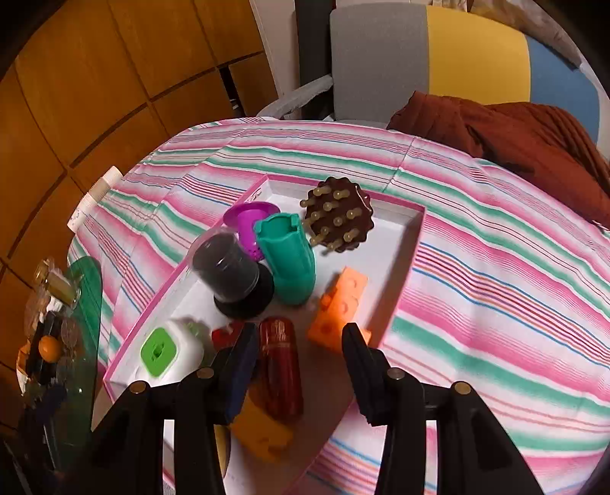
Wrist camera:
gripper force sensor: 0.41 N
<question>So how far is the brown spiky brush at (x=339, y=219) from the teal holder at (x=290, y=263), in inches? Roughly is fine. Just the number.</question>
<answer>2</answer>
<question>Is the orange block at (x=343, y=301) more distant from the camera than 10 in? True or false?</question>
<answer>false</answer>
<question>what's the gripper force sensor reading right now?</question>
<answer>it reads 0.41 N</answer>
<question>If you measured from the camera, would the brown spiky brush at (x=339, y=219) or the red cylinder at (x=280, y=369) be closer?</question>
<answer>red cylinder</answer>
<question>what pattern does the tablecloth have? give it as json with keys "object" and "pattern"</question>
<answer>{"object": "tablecloth", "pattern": "stripes"}</answer>
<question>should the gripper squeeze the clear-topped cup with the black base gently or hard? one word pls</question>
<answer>gently</answer>
<question>what is distance of the white-green plug-in at (x=168, y=350) to the camera
(Unit: inches) Roughly is fine. Just the number.</question>
<answer>6</answer>
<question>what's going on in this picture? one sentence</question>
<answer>a black two-fingered gripper is over a shallow white box of small colorful objects on a table with a striped cloth, with a chair and wooden panels behind it.</answer>
